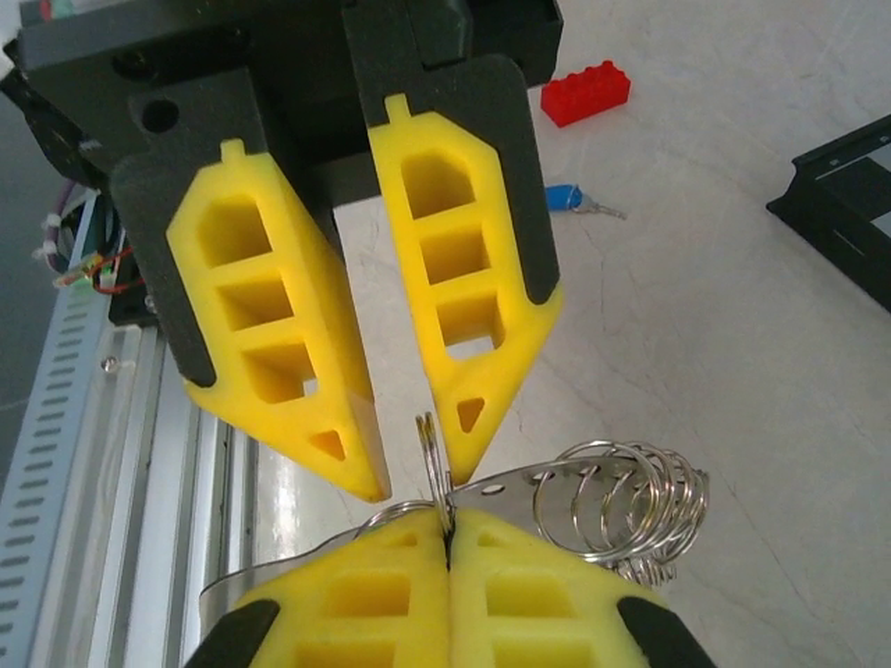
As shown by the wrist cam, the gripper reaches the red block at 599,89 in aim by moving up.
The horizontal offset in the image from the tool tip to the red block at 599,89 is 12 cm to the right.
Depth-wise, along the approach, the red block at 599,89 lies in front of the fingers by 40 cm.
